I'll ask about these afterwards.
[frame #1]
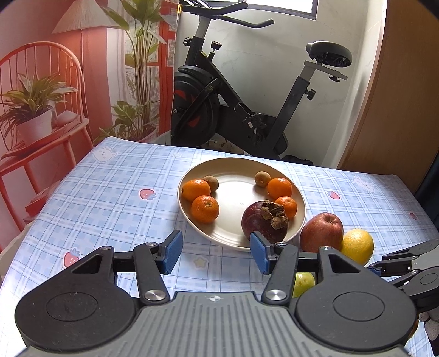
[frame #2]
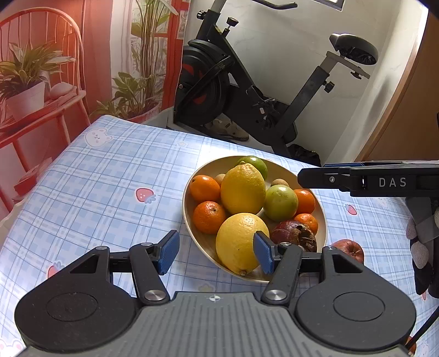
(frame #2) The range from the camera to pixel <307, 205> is 0.26 m.
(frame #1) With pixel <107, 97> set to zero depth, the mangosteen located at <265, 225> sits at -0.46 m.
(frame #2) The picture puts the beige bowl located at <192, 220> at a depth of 0.23 m.
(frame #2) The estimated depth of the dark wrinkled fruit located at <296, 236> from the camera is 0.19 m.
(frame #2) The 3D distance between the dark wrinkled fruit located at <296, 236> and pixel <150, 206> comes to 0.18 m.
